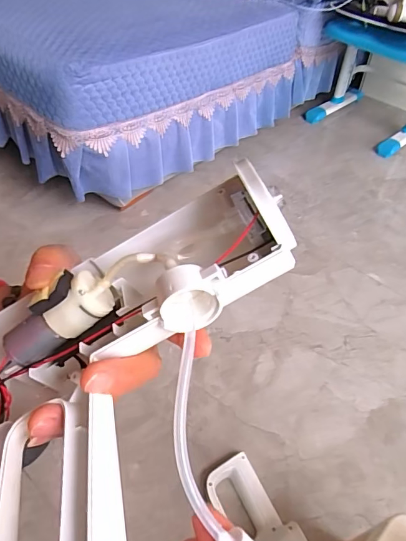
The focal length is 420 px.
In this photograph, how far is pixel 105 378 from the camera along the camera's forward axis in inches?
7.59

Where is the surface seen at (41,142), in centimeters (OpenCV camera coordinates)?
(-37.3, -29.7, 96.5)

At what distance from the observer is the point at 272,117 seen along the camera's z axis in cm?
138.8

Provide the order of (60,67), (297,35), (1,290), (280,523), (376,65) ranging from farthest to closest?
(376,65)
(297,35)
(60,67)
(280,523)
(1,290)

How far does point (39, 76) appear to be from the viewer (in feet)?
2.74

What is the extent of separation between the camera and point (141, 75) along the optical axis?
0.92 m

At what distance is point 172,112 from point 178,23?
21.6 cm

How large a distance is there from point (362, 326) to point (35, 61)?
2.903 feet

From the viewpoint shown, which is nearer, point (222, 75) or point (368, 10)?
point (222, 75)

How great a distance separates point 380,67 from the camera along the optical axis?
5.214 ft

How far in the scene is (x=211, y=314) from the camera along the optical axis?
204 millimetres

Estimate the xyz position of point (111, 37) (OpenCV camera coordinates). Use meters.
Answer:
(-0.205, -0.523, 0.917)

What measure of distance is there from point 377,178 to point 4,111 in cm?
112.1

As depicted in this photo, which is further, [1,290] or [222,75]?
[222,75]

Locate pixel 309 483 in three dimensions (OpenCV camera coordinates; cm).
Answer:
(17.8, 35.6, 70.7)

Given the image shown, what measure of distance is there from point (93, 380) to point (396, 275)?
100.7cm

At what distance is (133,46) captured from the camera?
0.90 m

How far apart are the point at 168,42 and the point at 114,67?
0.592 ft

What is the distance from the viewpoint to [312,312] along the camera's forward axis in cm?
95.1

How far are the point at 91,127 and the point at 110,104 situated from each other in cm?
6.7

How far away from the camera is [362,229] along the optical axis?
3.817 feet

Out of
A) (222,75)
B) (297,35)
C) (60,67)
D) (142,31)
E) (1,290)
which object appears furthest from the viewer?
(297,35)

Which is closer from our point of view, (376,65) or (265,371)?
(265,371)
